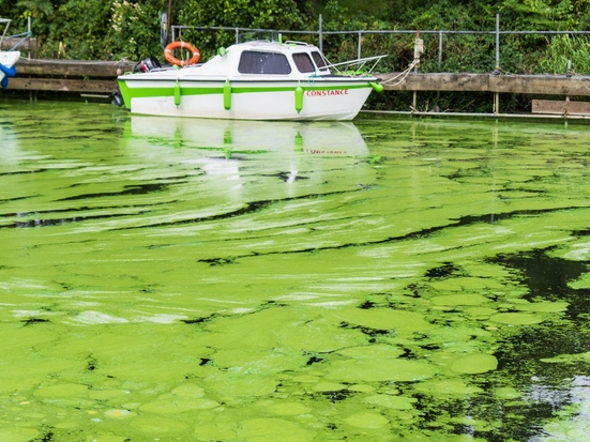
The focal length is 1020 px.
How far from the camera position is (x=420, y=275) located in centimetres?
590

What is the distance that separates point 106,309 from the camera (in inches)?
201

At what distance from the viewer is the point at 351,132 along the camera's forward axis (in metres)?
14.5

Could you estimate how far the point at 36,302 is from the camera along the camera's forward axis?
5237 mm

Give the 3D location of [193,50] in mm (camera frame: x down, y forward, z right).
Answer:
(-2803, 16845, -1674)

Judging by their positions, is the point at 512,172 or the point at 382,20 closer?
the point at 512,172

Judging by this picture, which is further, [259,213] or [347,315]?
[259,213]

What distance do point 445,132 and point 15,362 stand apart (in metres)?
10.9

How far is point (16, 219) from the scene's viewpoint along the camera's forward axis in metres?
7.44

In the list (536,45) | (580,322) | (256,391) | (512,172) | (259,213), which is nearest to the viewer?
(256,391)

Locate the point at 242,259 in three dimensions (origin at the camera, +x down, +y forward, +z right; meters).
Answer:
(0.23, 6.21, -0.32)

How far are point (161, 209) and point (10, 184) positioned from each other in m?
1.93

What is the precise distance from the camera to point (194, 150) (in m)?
11.9

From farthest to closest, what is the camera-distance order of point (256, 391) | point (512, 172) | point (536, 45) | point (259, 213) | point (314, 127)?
1. point (536, 45)
2. point (314, 127)
3. point (512, 172)
4. point (259, 213)
5. point (256, 391)

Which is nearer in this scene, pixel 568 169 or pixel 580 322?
pixel 580 322

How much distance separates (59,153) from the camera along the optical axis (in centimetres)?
1138

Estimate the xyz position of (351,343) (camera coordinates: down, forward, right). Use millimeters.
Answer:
(557, 4648, 259)

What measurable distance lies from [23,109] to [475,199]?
449 inches

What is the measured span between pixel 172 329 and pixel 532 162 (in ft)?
23.2

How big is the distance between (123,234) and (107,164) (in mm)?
3773

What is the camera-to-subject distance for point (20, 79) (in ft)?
66.5

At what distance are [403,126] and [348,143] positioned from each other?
274cm

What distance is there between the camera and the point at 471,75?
16894mm
